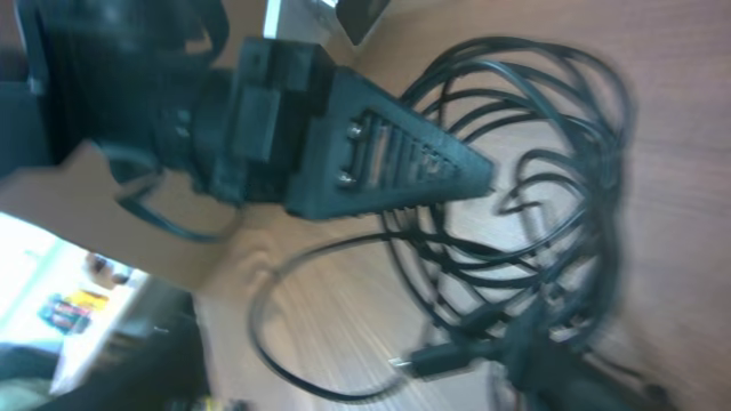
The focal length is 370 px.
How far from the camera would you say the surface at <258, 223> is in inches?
about 31.5 inches
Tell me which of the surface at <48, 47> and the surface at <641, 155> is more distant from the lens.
the surface at <641, 155>
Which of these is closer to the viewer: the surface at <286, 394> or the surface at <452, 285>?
the surface at <452, 285>
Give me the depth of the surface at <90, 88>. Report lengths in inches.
about 6.9 inches
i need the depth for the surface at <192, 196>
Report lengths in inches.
about 31.0 inches
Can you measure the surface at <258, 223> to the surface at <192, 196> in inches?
about 5.9 inches
